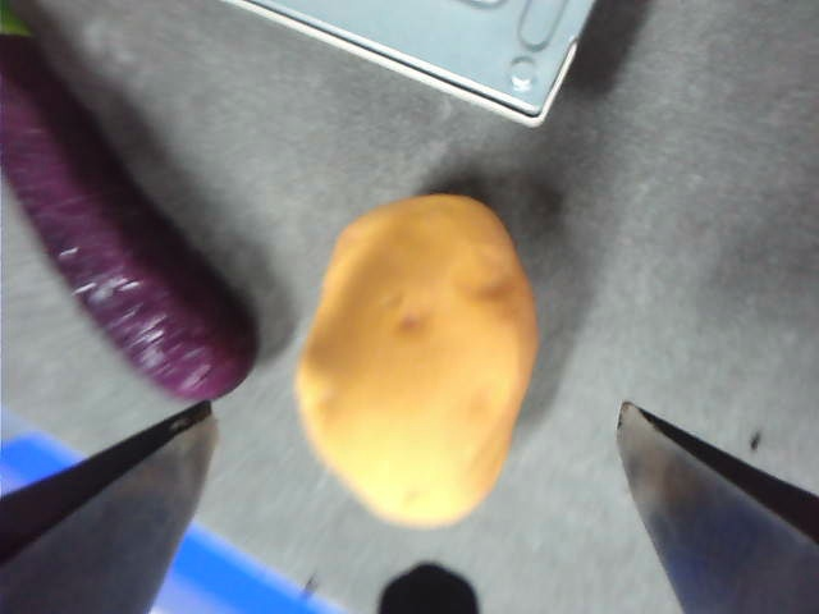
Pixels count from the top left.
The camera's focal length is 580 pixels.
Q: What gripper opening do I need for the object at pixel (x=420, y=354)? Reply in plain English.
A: The object at pixel (x=420, y=354) is roughly 5.9 centimeters across.
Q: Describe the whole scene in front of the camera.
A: A lumpy yellow-orange object that looks like a potato sits in the middle of a grey surface, with a long, glossy purple object like an eggplant to its left. Part of a light grey, metallic-looking item with a raised pattern shows at the top, and there are blue and white areas at the lower left. Two gripper fingers reach in from the lower left and lower right, with a dark rounded shape at the bottom edge.
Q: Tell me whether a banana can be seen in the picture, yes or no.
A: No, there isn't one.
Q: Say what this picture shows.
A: It shows a close view of a yellow potato-like object between two gripper fingers on a grey surface, beside a purple eggplant-like object and the corner of a metallic-looking item.
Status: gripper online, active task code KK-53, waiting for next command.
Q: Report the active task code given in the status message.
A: KK-53
